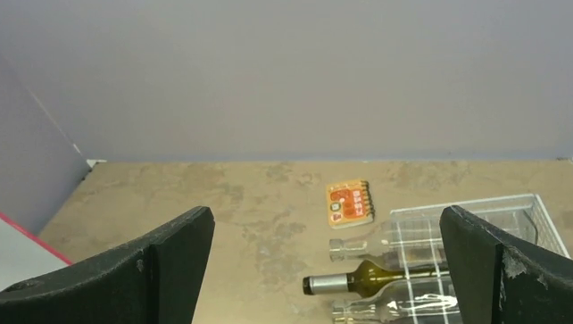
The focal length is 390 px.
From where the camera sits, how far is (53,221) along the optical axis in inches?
36.38

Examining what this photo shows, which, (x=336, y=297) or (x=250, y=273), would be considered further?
(x=250, y=273)

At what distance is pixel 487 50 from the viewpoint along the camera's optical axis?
60.6 centimetres

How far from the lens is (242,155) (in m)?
0.921

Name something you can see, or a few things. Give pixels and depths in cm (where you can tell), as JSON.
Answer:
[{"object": "rack", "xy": [490, 216]}, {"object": "olive bottle", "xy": [364, 279], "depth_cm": 55.2}]

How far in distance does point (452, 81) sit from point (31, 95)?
0.917 m

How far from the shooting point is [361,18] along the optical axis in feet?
2.054

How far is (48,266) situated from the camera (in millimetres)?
640

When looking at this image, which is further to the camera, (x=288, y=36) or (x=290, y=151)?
(x=290, y=151)

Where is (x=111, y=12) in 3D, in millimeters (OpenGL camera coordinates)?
(-313, 269, -744)

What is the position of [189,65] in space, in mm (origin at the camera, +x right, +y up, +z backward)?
(-184, 186, -780)

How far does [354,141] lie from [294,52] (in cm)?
22.6

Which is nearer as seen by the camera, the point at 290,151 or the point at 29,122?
the point at 290,151

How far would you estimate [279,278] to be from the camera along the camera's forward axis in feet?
2.189

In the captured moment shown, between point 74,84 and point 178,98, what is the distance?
23.9cm

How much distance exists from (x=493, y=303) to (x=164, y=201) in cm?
85.2

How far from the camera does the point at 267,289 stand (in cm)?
65.8

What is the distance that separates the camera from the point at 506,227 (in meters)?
0.502
